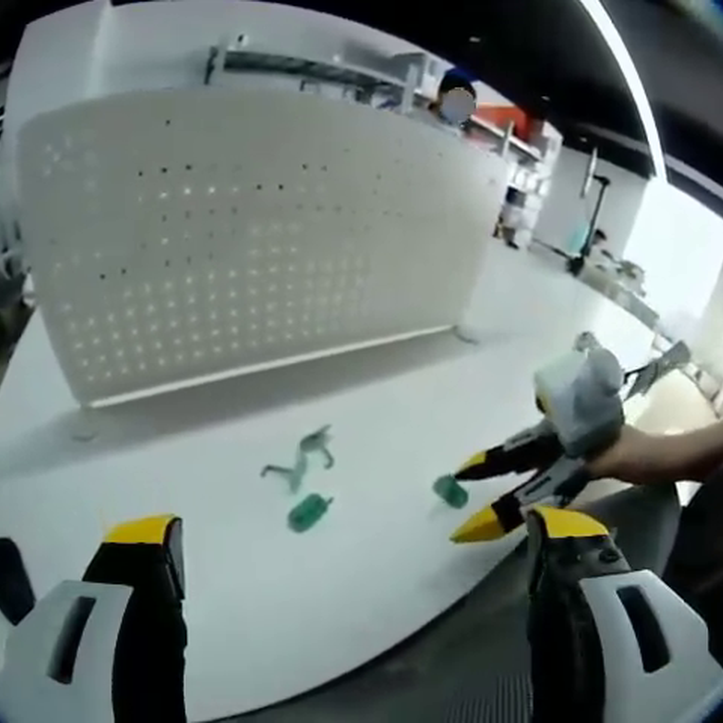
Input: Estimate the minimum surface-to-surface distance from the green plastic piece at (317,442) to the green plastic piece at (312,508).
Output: 2.1 cm
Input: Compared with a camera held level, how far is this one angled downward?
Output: 36 degrees
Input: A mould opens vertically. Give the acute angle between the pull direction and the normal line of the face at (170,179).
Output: 89 degrees
